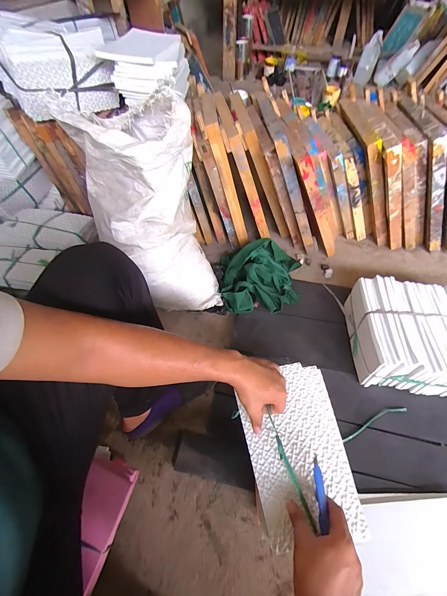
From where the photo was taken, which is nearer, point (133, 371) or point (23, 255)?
point (133, 371)

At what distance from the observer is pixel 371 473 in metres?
0.652

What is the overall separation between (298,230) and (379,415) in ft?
2.170

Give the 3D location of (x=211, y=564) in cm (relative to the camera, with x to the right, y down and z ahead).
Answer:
(-2.5, 56.0, 56.0)

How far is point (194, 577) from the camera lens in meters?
0.551

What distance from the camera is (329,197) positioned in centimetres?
98.9

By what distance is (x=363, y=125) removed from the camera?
2.854 ft

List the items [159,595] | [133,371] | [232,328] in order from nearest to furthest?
1. [133,371]
2. [159,595]
3. [232,328]

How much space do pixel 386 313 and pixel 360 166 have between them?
530 mm

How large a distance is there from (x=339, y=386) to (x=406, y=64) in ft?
8.118

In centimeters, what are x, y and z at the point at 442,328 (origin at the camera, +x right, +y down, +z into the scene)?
(58.4, 8.2, 71.2)

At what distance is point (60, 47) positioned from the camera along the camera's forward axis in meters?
0.678

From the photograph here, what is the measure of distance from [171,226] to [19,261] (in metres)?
0.469

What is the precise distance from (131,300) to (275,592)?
25.92 inches

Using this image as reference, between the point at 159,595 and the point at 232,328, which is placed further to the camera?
the point at 232,328

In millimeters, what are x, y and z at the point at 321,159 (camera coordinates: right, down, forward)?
(326, -459, 884)

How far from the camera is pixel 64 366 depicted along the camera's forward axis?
32.5 cm

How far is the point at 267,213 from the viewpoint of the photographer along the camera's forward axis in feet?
3.793

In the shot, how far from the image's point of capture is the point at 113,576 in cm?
54.3

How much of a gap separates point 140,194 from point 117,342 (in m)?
0.403

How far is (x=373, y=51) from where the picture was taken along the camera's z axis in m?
1.986

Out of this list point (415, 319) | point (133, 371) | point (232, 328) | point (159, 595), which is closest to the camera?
point (133, 371)

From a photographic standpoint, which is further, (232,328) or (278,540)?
(232,328)
